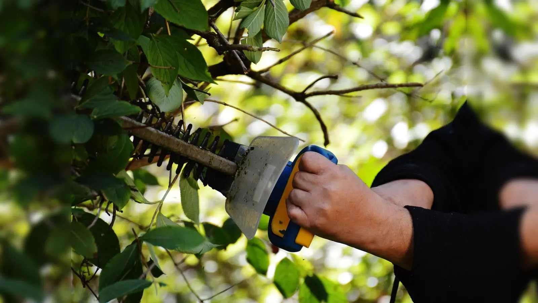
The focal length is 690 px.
How much distance separates the camera from the hedge trimmer seen at (232, 172), in inches? Say it as you would aloud.
=> Forty-two inches
I'm trying to figure out if the yellow grip seen at (283, 214) or the bare branch seen at (363, 89) is closer to the camera. Which?
=> The yellow grip
From the camera's point of view, which is nearer: the point at (55, 149) or the serrated blade bar seen at (179, 146)?
=> The point at (55, 149)
Tell me the distance between the bare branch seen at (363, 89) and the serrated blade bar seen at (179, 146). Measure in inches. Say it as you would aloud.
=> Twenty inches
Am I right that the clear plastic shield seen at (258, 179) is closer to the camera than the point at (36, 185), or not?
=> No
What's the distance from my viewpoint to the point at (328, 199), in inches? Say it as you would aloud.
=> Forty inches
How far is the point at (248, 170) from me, looking through this camera, in inches? Say it as you would aloud.
=> Forty-two inches
